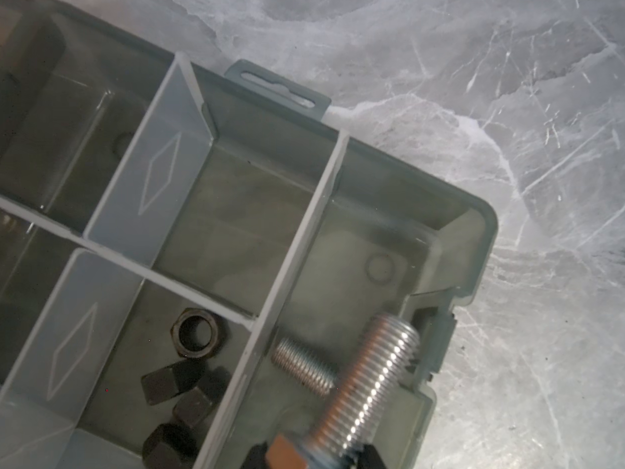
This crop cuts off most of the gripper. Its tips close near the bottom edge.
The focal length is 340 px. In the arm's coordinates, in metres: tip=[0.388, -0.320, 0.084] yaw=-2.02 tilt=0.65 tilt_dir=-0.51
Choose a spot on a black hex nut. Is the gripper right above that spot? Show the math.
Black hex nut: pixel (203, 398)
Spot straight below the gripper: (310, 467)
Gap right in the picture ≈ -0.041 m
Gap up in the picture ≈ 0.011 m
Picture right, in the arm's axes = (cos(yaw), sin(yaw)) = (cos(-2.02), sin(-2.02)) = (-0.434, -0.901)
Picture up, in the arm's axes = (-sin(yaw), cos(yaw)) = (0.901, -0.434)
Move = gap right × picture right + gap up × picture up = -0.041 × (-0.434, -0.901) + 0.011 × (0.901, -0.434) = (0.028, 0.032) m
Target = tip + move = (0.388, -0.320) + (0.028, 0.032) = (0.416, -0.288) m
Length of the move = √(0.028² + 0.032²) = 0.043 m
Lined up (within 0.02 m)? 0.043 ≥ 0.02, so no
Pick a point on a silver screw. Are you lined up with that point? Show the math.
Silver screw: pixel (293, 356)
Spot straight below the gripper: (310, 467)
Gap right in the picture ≈ -0.005 m
Gap up in the picture ≈ 0.026 m
Picture right, in the arm's axes = (cos(yaw), sin(yaw)) = (cos(-2.02), sin(-2.02)) = (-0.434, -0.901)
Picture up, in the arm's axes = (-sin(yaw), cos(yaw)) = (0.901, -0.434)
Move = gap right × picture right + gap up × picture up = -0.005 × (-0.434, -0.901) + 0.026 × (0.901, -0.434) = (0.026, -0.007) m
Target = tip + move = (0.388, -0.320) + (0.026, -0.007) = (0.414, -0.327) m
Length of the move = √(0.026² + (-0.007)²) = 0.027 m
Lined up (within 0.02 m)? 0.027 ≥ 0.02, so no
